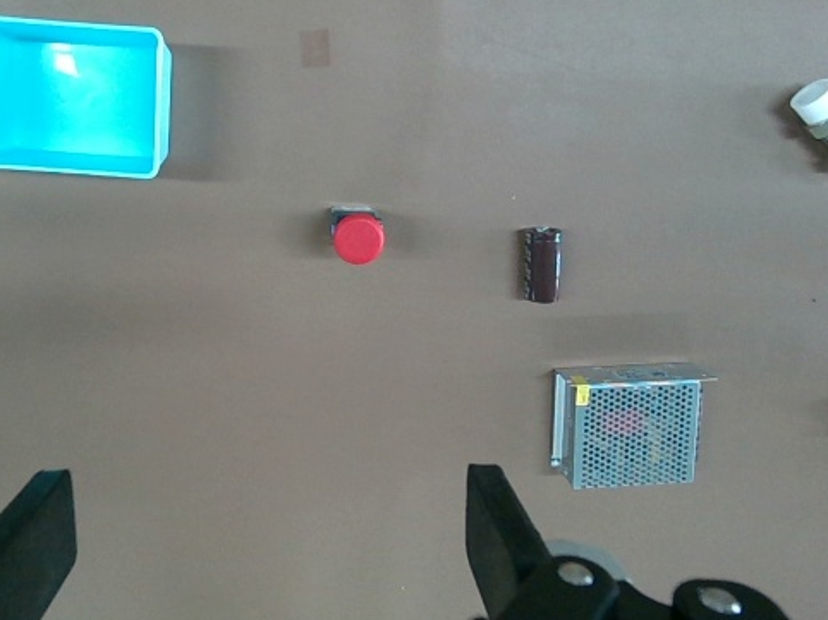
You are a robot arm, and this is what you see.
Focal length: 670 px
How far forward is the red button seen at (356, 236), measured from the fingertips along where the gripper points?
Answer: 0.339 meters
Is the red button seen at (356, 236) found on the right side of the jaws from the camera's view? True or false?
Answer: true
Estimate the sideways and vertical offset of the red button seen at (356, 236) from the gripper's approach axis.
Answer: 0.040 meters to the right and 0.030 meters up
